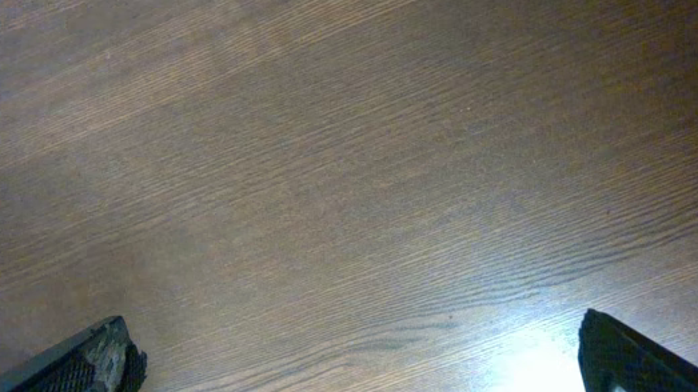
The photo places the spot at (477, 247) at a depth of 38 centimeters.
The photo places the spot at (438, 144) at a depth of 38 centimeters.
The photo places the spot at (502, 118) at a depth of 37 centimeters.
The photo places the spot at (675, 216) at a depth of 37 centimeters.
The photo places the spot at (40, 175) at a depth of 38 centimeters.
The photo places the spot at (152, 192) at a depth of 38 centimeters.
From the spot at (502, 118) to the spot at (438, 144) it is 6 centimeters.
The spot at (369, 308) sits 38 centimeters from the camera.
